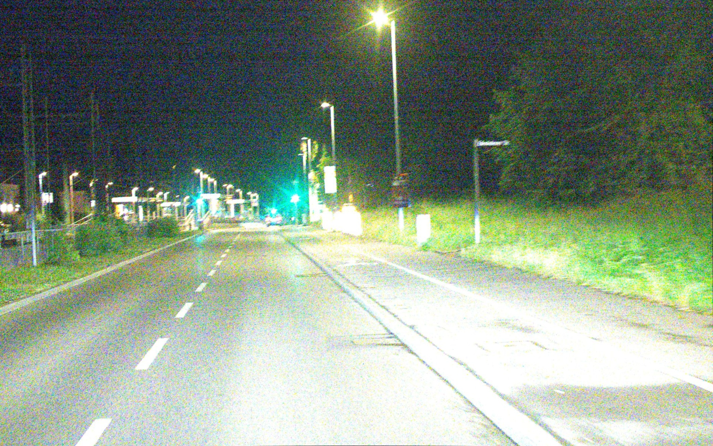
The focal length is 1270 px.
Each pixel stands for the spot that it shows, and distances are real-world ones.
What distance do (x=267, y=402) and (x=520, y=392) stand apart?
2.10 meters

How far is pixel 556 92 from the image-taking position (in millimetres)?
41442

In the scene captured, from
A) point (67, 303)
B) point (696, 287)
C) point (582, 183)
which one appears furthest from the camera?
point (582, 183)

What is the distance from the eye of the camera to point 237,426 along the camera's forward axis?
9.35 meters

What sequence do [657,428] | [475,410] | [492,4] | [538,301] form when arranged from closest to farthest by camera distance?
[657,428] < [475,410] < [538,301] < [492,4]

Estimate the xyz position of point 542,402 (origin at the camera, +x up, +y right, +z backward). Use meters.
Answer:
(-1.35, 1.39, -9.38)

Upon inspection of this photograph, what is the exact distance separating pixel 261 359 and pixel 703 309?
520cm

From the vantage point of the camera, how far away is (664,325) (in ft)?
47.2

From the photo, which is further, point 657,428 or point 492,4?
point 492,4

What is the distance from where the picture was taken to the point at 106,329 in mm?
17716

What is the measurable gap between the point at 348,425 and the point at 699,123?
110ft

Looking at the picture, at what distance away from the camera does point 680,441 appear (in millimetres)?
7652

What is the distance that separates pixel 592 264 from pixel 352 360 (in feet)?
31.6

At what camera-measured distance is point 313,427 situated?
9.18 metres

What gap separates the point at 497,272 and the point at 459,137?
50.2m

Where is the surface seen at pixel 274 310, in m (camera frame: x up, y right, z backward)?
(-1.46, -1.26, -20.31)

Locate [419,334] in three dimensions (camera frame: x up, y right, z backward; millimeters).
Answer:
(-1356, 767, -14952)

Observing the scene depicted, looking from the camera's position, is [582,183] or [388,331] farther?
[582,183]

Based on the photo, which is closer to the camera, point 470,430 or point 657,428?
point 657,428

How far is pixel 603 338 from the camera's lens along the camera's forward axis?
1354 cm

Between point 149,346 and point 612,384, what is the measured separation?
6750 mm

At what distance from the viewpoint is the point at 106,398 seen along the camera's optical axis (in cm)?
1103

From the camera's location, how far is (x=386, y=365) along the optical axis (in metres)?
12.8
